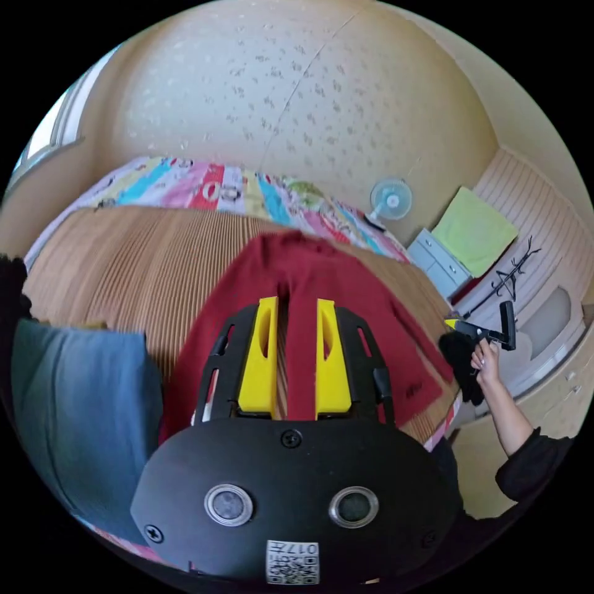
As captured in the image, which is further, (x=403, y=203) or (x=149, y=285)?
(x=403, y=203)

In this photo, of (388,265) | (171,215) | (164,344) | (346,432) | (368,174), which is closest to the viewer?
(346,432)

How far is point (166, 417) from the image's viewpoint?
0.15 m

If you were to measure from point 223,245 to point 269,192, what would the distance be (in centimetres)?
63.4

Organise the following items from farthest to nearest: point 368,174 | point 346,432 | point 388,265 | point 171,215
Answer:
point 368,174 > point 388,265 > point 171,215 > point 346,432

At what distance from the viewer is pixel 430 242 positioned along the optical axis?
1765 millimetres

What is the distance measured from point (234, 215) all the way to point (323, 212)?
0.64m

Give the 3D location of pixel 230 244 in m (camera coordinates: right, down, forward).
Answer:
(-0.189, -0.155, 0.430)

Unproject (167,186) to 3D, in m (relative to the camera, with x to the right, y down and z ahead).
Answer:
(-0.569, -0.491, 0.505)

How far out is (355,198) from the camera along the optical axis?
4.569 feet

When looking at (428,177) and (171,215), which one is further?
(428,177)

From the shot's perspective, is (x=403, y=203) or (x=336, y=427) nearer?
(x=336, y=427)

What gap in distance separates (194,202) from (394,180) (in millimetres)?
1395

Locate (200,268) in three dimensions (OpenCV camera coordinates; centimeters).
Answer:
(-21.9, -7.4, 33.9)

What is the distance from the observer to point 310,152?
100.0cm

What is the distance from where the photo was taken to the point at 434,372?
44.9 cm

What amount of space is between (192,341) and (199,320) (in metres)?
0.04

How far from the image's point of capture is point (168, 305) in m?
0.26

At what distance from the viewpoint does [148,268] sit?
277 mm

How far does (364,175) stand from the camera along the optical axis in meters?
1.22

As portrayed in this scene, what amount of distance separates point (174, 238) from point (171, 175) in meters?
0.62

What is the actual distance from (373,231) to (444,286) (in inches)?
48.88

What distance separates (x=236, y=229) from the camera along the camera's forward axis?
48.6cm
